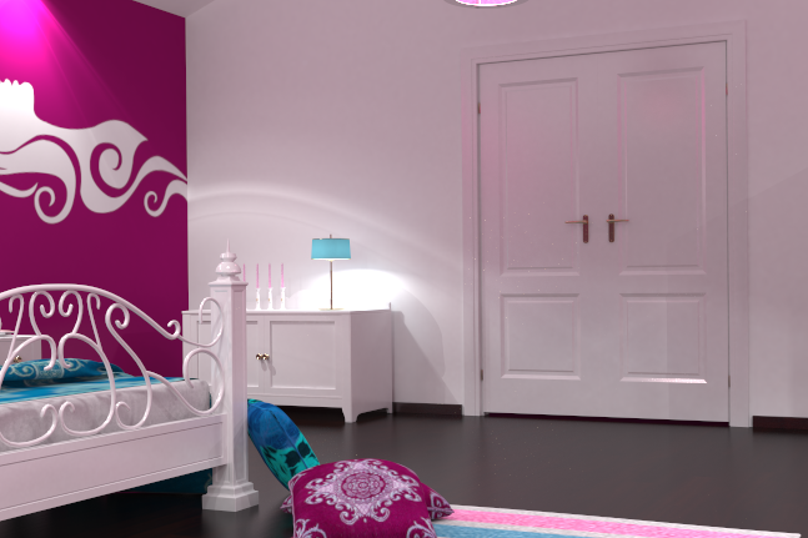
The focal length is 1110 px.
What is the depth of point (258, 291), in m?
6.594
